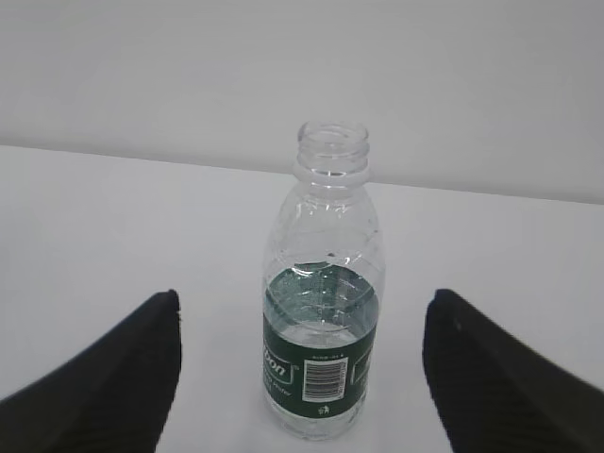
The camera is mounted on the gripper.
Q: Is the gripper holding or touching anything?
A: No, the gripper's dark fingers are open and not touching anything.
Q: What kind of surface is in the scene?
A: It is a plain, smooth white surface, with a light grey background behind its far edge.
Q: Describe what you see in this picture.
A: A clear plastic bottle with a dark green label and no cap stands upright on a plain white surface, with a dark gripper finger on each side of the view.
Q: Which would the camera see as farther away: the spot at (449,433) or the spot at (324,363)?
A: The spot at (324,363) is farther.
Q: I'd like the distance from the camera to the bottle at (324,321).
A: About 21.0 cm from the camera.
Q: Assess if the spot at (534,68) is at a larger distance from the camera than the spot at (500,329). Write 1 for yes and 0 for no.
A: 1
